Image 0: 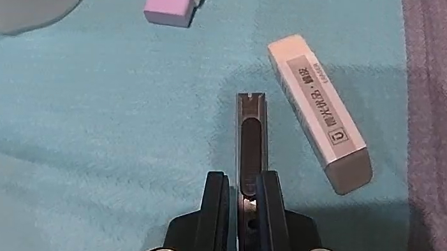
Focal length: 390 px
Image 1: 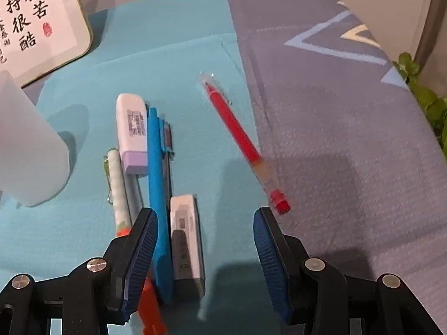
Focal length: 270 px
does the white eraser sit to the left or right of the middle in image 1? left
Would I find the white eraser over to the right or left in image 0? right
